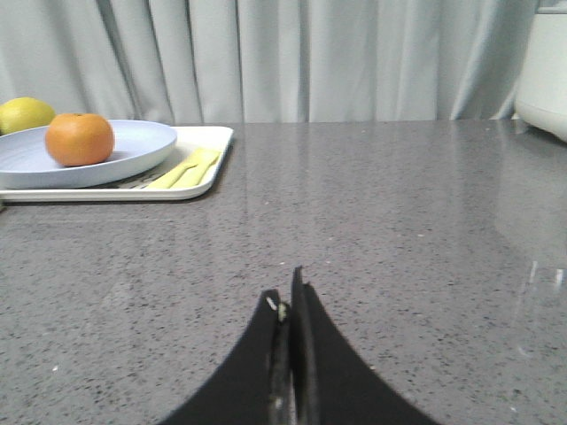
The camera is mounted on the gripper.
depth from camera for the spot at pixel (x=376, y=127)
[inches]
27.7
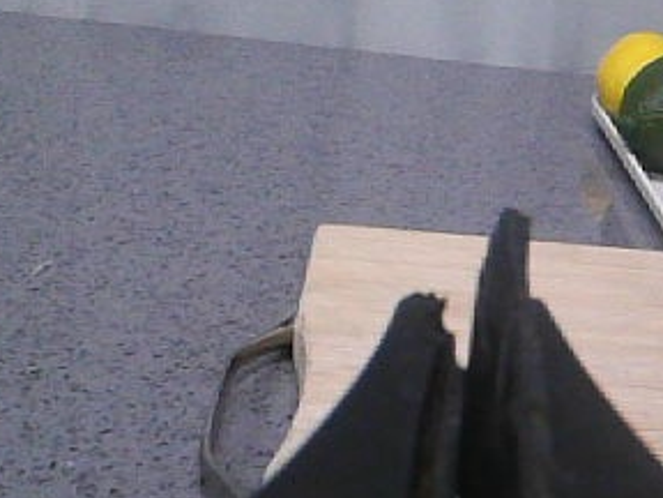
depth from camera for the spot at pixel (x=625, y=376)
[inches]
13.2
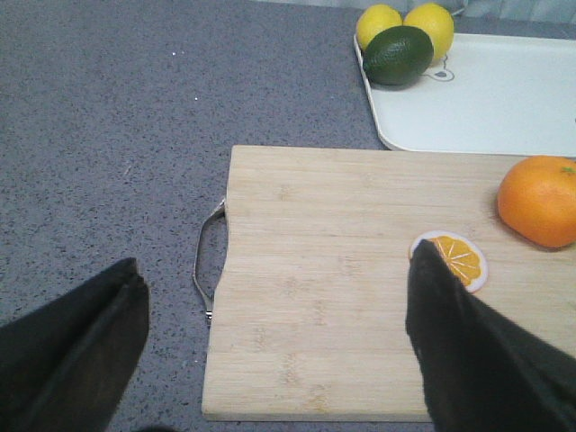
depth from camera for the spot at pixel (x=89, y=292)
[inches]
3.4
